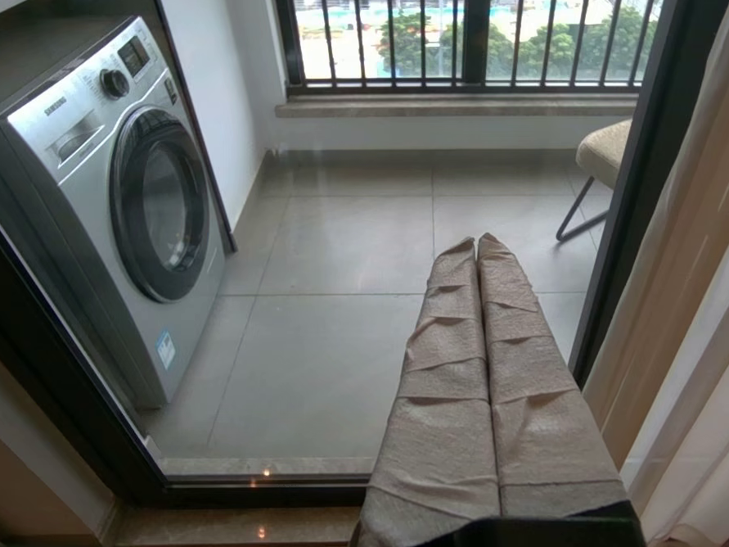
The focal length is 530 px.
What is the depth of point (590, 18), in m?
2.02
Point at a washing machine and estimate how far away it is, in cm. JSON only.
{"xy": [53, 87], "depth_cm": 95.7}
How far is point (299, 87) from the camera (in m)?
2.15
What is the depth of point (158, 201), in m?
1.29
